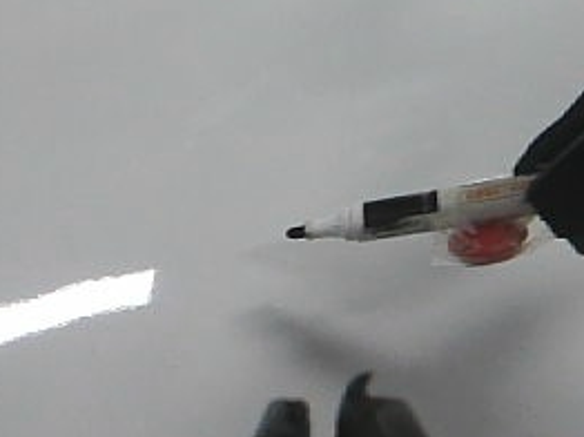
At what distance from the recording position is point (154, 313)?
415 mm

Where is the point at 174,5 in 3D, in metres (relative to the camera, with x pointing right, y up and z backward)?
(-0.047, 0.086, -0.444)

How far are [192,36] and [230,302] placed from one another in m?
0.108

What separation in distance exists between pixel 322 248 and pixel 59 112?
0.118 m

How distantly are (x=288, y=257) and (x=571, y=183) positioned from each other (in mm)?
127

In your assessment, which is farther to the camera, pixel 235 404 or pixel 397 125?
pixel 397 125

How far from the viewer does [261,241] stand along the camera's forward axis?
1.445ft

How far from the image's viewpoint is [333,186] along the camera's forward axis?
1.510 feet

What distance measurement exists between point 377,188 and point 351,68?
0.178 ft

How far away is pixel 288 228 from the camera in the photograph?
17.58 inches

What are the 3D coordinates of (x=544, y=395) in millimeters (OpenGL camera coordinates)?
(112, -78, -478)

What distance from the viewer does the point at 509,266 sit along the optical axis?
48.6cm

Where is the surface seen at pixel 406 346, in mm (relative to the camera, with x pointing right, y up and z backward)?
(48, -54, -458)

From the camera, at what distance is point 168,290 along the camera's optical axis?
0.419 m

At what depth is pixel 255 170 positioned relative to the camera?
446 mm

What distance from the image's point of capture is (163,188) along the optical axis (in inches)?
16.79

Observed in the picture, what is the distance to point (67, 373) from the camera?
395 millimetres

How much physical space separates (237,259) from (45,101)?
9.4 centimetres

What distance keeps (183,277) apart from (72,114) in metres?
0.074
